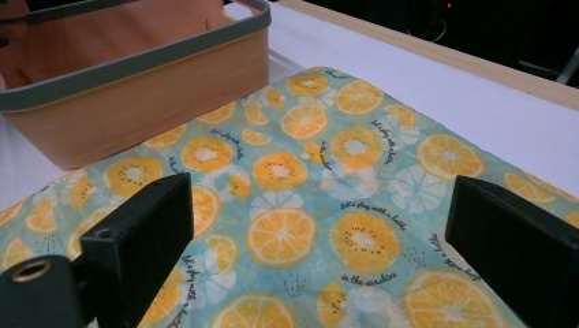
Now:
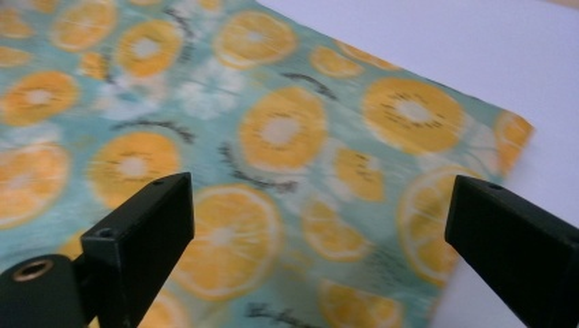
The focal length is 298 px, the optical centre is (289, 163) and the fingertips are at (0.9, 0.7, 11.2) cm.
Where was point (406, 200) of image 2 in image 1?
out of view
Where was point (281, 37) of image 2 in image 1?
[473, 159]
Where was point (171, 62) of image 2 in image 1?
[377, 161]
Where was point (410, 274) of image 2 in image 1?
out of view
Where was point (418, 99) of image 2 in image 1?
out of view
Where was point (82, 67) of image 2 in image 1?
[306, 153]
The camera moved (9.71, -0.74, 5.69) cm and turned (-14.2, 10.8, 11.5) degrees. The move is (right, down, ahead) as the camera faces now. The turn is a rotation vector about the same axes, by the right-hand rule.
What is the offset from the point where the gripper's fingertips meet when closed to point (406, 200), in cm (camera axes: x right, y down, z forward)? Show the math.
Match in image 1: out of view, so can't triangulate
Depth by eye ~ 13.9 cm
Right of the camera = (x - centre x) * depth / focal length = (406 - 289) * 13.9 / 298 = 5.5 cm
Down from the camera = (y - centre y) * depth / focal length = (200 - 163) * 13.9 / 298 = 1.7 cm
Offset = (right, down, depth) - fingertips = (5.5, 1.7, 13.9) - (0.9, 0.7, 11.2) = (4.6, 1.0, 2.7) cm
Between the fingers? no
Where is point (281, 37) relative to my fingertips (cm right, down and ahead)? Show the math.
Match in image 1: (473, 159)
Lens distortion: small
With the camera's turn undone = (473, 159) rotated by (14.2, -10.8, -11.5) degrees = (398, 57)
Disparity in x = 398 - 281 = 117 px
Pixels from centre = 398 - 289 = 109 px
Depth = (focal length * move right - pixels from centre * move ahead) / disparity = (298 * 9.71 - 109 * 5.69) / 117 = (2893.58 - 620.21) / 117 = 2273.37 / 117 = 19.4 cm
Right of the camera = (x - centre x) * depth / focal length = (281 - 289) * 19.4 / 298 = -0.5 cm
Down from the camera = (y - centre y) * depth / focal length = (37 - 163) * 19.4 / 298 = -8.2 cm
Offset = (right, down, depth) - fingertips = (-0.5, -8.2, 19.4) - (0.9, 0.7, 11.2) = (-1.4, -8.9, 8.2) cm
Between the fingers? no
